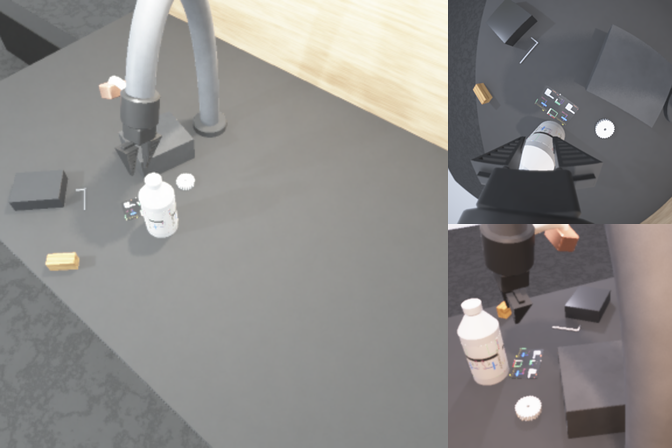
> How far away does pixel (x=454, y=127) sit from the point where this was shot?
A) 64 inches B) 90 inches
A)
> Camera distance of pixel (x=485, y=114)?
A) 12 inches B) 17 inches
A)
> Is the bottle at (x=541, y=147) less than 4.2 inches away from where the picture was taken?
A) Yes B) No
B)
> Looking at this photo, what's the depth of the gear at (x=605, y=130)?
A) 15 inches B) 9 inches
B)
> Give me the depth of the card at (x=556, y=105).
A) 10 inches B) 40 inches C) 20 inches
A)
